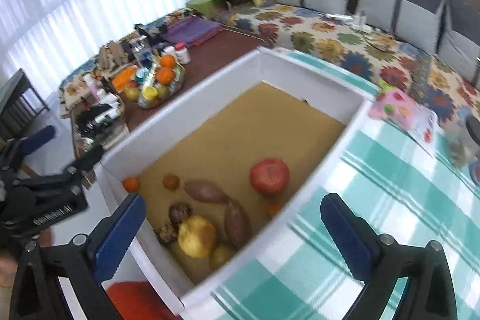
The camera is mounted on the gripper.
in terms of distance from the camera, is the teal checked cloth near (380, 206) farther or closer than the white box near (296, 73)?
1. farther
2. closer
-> 2.
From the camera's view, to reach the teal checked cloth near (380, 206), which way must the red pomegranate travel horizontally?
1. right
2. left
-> 1.
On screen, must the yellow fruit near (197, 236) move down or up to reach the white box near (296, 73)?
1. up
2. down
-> 1.
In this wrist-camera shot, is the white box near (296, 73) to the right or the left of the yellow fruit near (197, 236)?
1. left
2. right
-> 2.
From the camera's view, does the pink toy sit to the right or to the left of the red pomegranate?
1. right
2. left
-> 1.
